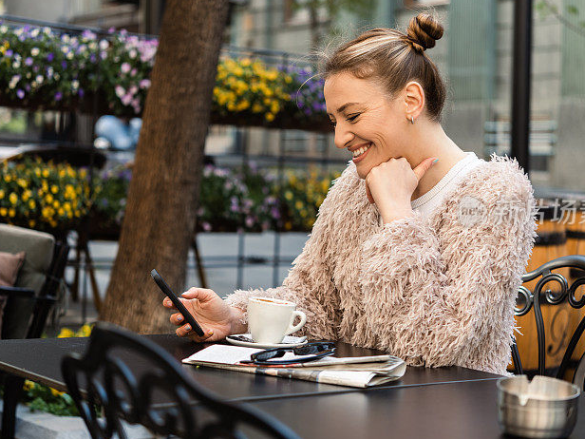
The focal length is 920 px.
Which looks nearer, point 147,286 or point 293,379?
point 293,379

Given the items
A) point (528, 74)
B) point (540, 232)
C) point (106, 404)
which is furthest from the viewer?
point (528, 74)

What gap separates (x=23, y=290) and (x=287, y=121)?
11.7ft

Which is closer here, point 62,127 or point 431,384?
point 431,384

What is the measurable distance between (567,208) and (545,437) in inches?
110

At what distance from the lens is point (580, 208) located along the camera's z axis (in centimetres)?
410

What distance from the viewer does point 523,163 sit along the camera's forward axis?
6232mm

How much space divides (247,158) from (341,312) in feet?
17.3

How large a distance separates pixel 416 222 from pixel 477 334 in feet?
0.92

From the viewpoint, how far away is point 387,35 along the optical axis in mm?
2297

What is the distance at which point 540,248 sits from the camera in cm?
389

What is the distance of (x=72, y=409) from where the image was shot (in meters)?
3.63

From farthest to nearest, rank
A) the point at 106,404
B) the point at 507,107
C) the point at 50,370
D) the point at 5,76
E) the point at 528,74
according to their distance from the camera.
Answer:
the point at 507,107
the point at 528,74
the point at 5,76
the point at 50,370
the point at 106,404

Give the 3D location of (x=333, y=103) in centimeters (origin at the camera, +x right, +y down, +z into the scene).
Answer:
(10, -28, 224)

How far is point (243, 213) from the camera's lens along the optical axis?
7010mm

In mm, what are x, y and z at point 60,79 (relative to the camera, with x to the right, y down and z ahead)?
(-1477, -891, 5862)

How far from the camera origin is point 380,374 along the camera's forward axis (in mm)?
1776

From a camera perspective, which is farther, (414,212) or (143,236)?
(143,236)

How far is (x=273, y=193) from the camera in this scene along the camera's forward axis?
24.0 feet

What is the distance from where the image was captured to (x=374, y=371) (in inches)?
69.2

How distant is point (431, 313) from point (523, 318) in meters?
1.93

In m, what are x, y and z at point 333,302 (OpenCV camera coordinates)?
(0.11, 0.22, 2.40)

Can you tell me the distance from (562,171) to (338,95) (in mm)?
12860
